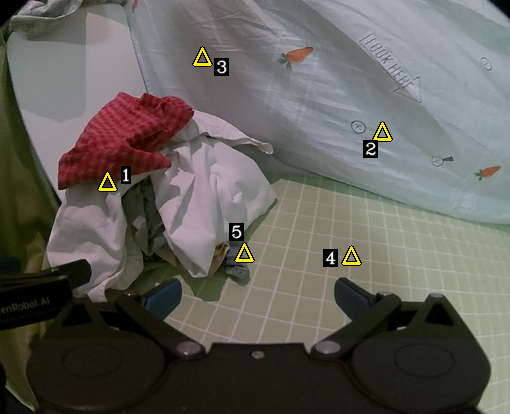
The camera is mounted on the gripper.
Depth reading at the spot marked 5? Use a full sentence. From where the picture was taken, the spot marked 5 is about 40.3 cm away.
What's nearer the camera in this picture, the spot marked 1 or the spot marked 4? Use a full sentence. Out of the spot marked 1 and the spot marked 4, closest to the camera is the spot marked 1.
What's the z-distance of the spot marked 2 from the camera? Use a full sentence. The picture puts the spot marked 2 at a depth of 40.3 cm.
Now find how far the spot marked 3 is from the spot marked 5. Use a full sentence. The segment joining the spot marked 5 and the spot marked 3 has a length of 43.8 cm.
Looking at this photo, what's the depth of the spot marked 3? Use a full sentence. From the viewpoint of this photo, the spot marked 3 is 43.4 cm away.
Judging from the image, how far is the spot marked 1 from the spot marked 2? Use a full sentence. The actual distance between the spot marked 1 and the spot marked 2 is close to 50.4 cm.
